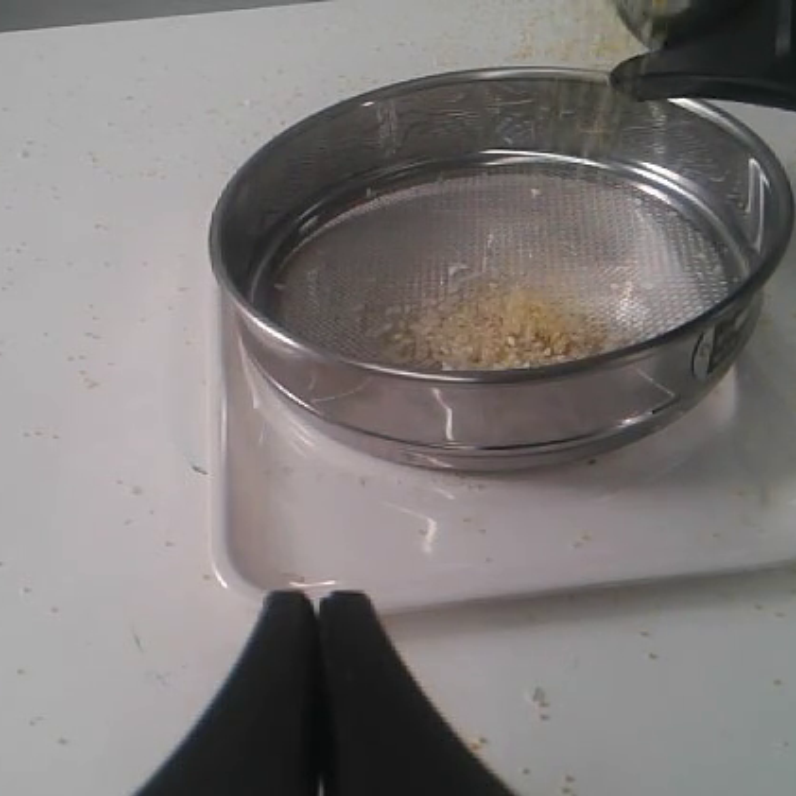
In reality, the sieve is 188 millimeters wide.
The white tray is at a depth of 297 millimeters.
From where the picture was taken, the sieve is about 280 millimeters away.
